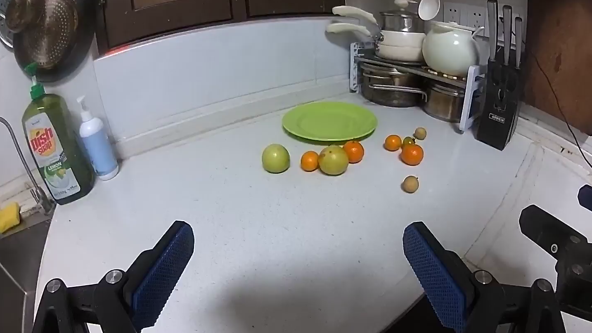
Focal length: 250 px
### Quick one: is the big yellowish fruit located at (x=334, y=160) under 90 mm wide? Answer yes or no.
yes

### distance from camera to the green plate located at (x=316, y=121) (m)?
Roughly 0.619 m from the viewpoint.

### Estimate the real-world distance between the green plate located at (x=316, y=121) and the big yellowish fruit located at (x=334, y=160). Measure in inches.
They're about 9.0 in apart.

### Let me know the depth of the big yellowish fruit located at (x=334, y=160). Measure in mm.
409 mm.

